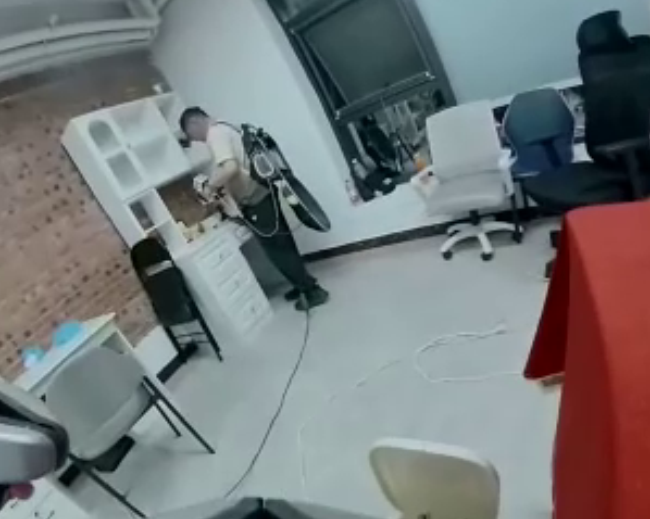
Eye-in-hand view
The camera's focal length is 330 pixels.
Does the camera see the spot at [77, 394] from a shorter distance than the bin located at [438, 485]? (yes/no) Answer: no
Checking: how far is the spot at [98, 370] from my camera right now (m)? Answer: 0.92
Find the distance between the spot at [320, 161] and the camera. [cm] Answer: 268
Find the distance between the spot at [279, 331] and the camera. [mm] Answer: 2169
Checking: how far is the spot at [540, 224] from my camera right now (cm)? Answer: 210
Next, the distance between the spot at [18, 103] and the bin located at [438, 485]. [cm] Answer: 295
